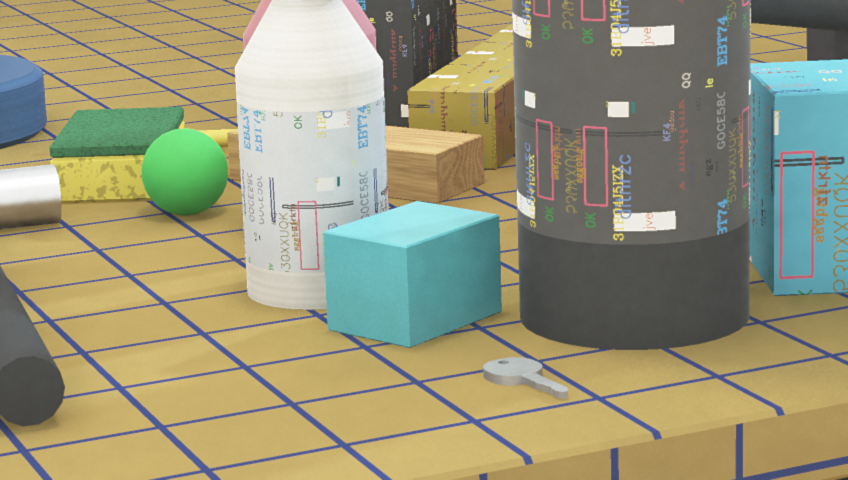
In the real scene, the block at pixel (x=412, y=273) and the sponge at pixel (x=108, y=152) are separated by 28.1 centimeters, point to point.
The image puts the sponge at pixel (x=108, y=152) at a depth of 108.3 centimeters.
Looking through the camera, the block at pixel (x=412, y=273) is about 84.8 centimeters away.
